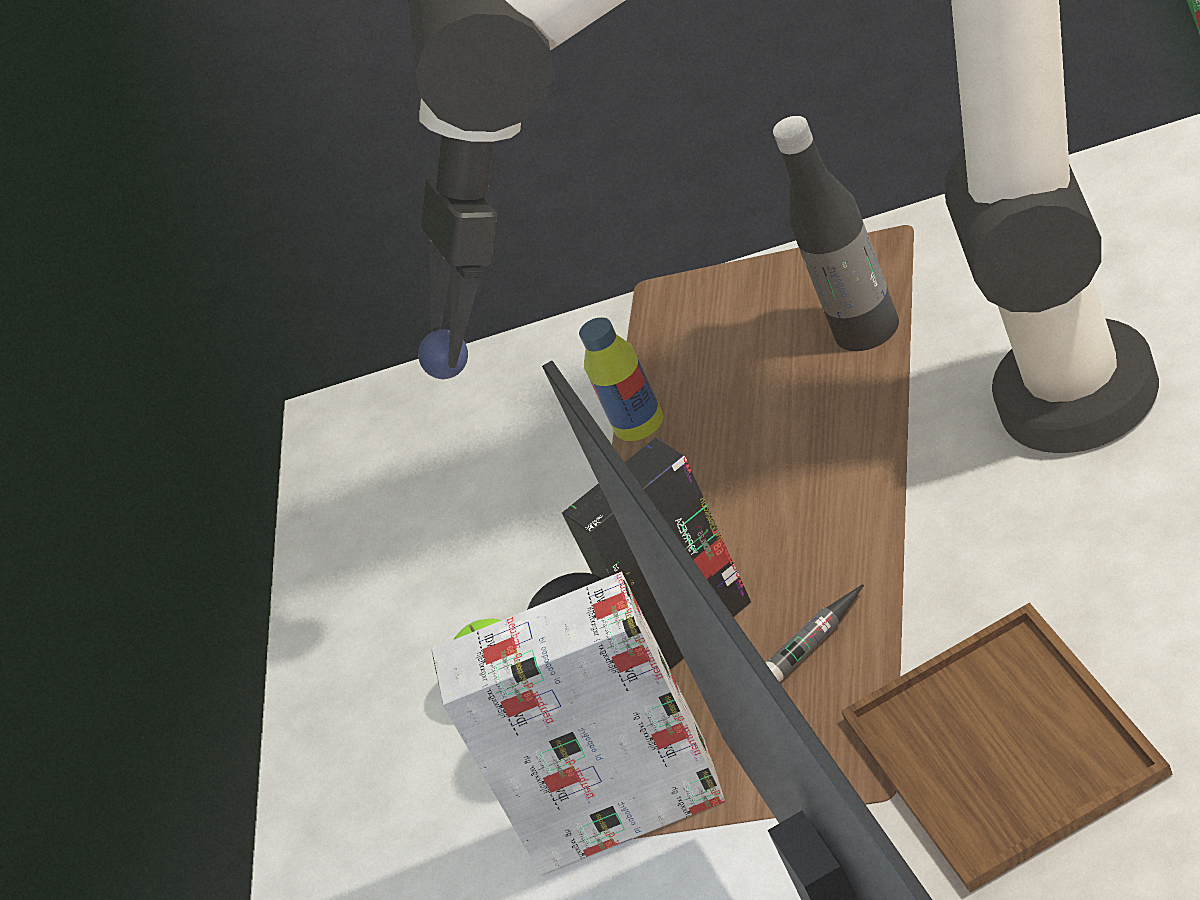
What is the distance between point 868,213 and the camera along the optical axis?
3852mm

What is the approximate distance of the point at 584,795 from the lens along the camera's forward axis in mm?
2087

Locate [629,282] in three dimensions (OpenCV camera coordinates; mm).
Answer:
(42, -238, 3929)

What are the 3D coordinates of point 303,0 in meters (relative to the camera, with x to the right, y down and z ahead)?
(-0.521, -0.790, 4.861)

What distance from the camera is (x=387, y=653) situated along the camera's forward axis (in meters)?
2.382

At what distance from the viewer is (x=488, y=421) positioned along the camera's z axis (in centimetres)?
256.7

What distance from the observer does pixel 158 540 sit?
12.718ft

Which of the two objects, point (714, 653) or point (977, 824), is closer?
point (714, 653)

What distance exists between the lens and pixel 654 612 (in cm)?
220.8

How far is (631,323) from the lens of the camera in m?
2.596

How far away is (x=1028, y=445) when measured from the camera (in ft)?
7.485

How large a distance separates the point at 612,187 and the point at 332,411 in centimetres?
151.9

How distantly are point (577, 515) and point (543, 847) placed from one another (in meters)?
0.257

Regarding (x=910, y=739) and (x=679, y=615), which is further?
(x=910, y=739)

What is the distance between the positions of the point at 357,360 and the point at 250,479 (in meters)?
0.251

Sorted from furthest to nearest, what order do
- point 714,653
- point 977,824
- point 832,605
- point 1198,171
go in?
point 1198,171
point 832,605
point 977,824
point 714,653

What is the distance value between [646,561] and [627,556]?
0.316 m
